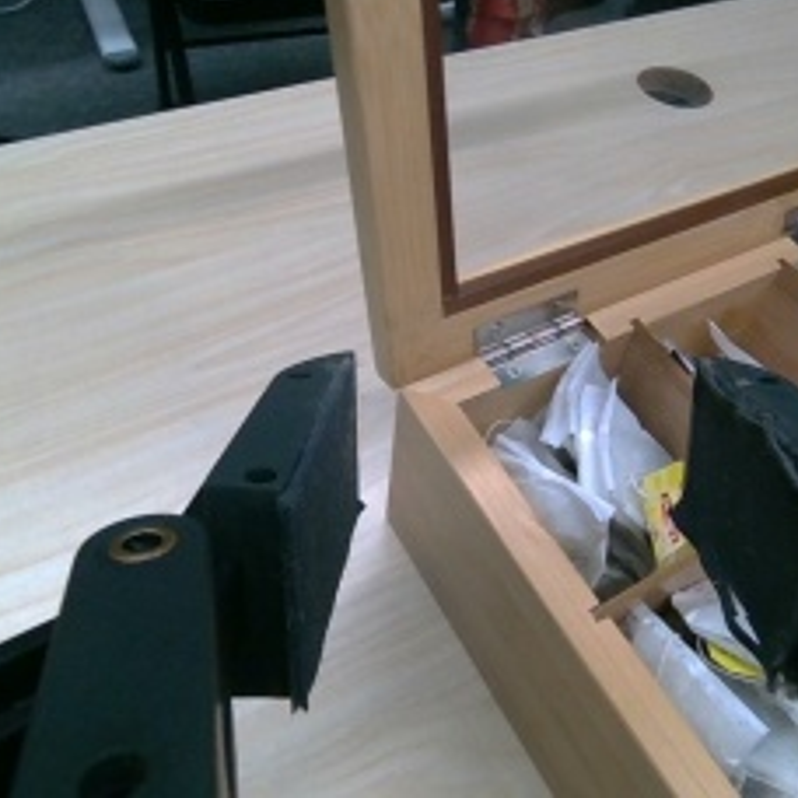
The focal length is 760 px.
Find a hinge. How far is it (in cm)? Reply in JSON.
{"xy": [530, 341], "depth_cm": 23.0}
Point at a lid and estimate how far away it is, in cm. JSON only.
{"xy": [582, 159], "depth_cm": 22.8}
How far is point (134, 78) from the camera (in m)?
1.520
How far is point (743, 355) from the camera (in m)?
0.255
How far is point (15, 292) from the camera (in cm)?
31.6
